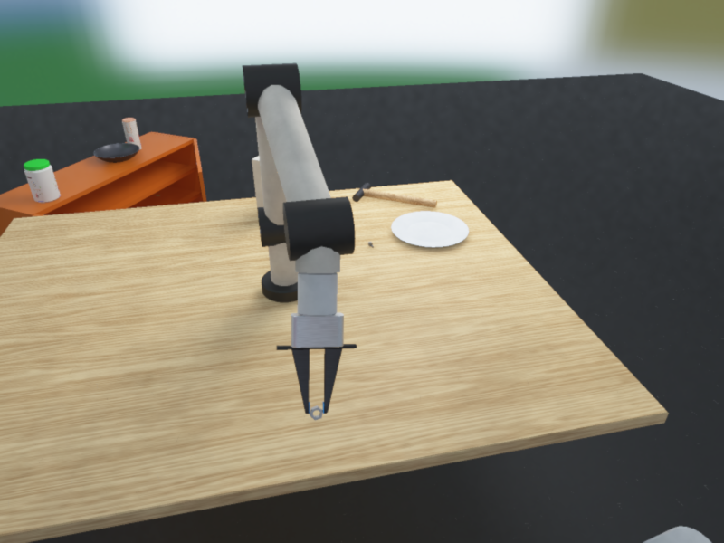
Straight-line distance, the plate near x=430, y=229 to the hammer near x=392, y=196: 23 cm.
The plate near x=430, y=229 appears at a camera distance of 166 cm.
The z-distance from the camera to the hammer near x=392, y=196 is 182 cm.
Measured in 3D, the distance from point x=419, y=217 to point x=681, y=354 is 135 cm.
